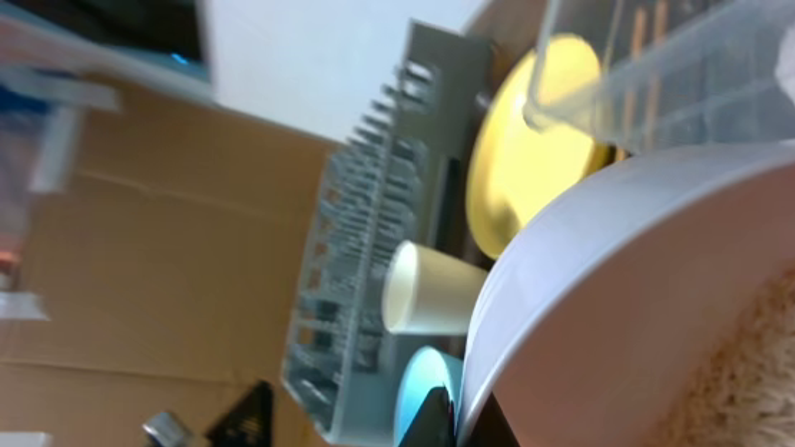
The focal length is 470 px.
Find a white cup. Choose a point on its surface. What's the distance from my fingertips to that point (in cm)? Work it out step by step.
Where the fingertips would meet: pixel (453, 426), depth ≈ 9.5 cm
White cup: pixel (434, 284), depth ≈ 37.2 cm
Forward = object depth - fingertip depth = 37.2 - 9.5 = 27.7 cm
Right of the fingertips ≈ -1.5 cm
Down from the fingertips ≈ -1.2 cm
Distance = √(forward² + right² + down²) = √(27.7² + (-1.5)² + (-1.2)²) = 27.8 cm
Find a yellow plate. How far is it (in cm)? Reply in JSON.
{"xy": [530, 162], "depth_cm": 40.1}
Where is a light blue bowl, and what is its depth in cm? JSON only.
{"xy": [434, 367], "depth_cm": 39.9}
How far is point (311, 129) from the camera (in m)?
1.109
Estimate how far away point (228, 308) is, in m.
1.017
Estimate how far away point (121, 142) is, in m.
0.952
